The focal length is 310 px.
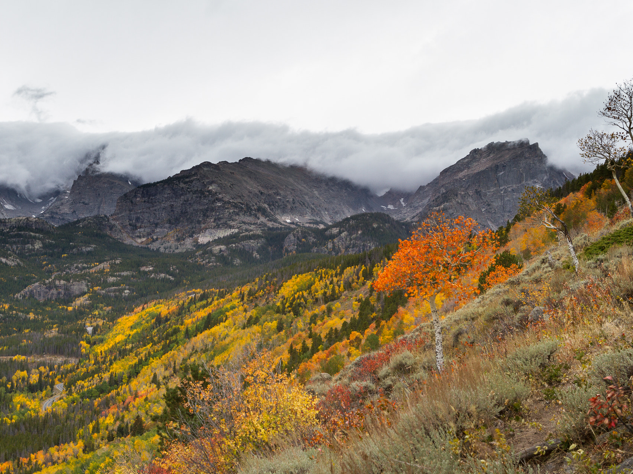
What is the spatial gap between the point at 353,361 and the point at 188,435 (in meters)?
11.6

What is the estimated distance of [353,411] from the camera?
8710mm

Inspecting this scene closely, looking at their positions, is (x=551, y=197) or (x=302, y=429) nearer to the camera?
(x=302, y=429)

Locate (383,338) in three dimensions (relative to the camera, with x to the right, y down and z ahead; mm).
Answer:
(9756, 14804, 45684)

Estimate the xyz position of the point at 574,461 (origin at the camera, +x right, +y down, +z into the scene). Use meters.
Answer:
(2.71, 2.36, 3.30)

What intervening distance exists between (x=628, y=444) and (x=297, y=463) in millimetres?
4904

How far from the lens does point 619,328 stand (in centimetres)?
611

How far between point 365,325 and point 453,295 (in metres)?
44.7

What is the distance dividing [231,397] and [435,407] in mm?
10018

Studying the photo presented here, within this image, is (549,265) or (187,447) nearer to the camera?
(187,447)

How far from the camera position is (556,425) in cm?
411

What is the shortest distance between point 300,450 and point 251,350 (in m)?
11.2

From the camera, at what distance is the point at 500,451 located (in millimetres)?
3733

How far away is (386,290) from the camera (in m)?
16.6

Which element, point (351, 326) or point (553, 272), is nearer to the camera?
point (553, 272)

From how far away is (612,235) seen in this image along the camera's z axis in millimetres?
16521

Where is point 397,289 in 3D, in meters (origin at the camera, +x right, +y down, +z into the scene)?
(3.98, 2.56, 15.35)

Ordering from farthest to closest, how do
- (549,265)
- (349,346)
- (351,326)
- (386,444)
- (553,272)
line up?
1. (351,326)
2. (349,346)
3. (549,265)
4. (553,272)
5. (386,444)

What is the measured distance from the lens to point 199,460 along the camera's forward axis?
12.0 meters

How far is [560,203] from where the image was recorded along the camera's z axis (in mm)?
41865

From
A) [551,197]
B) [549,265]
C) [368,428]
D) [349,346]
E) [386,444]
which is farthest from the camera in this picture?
[349,346]

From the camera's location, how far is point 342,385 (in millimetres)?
14475

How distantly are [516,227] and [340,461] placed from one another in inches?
2311
